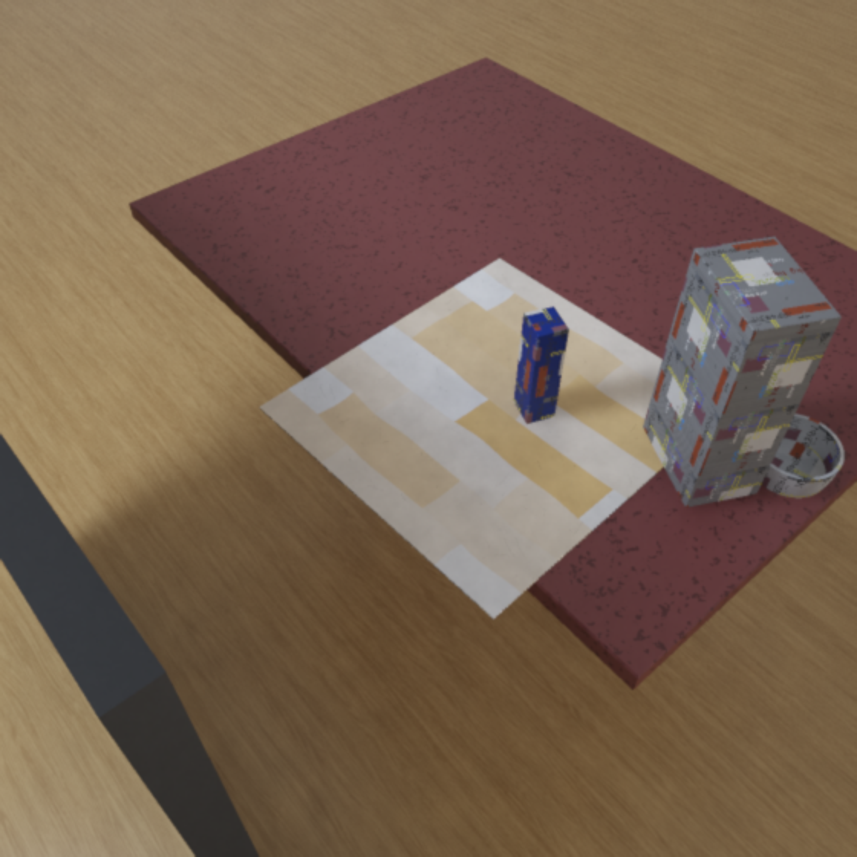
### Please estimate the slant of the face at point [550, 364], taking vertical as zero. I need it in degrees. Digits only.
0

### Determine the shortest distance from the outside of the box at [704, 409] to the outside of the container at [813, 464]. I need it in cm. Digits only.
0.5

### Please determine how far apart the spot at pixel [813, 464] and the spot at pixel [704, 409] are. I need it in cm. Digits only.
20.1

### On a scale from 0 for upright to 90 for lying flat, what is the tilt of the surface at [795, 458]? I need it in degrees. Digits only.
90

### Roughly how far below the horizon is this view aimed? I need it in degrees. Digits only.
49

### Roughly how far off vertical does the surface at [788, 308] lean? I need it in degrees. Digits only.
90

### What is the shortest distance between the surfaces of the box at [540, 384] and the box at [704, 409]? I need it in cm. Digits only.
9.8

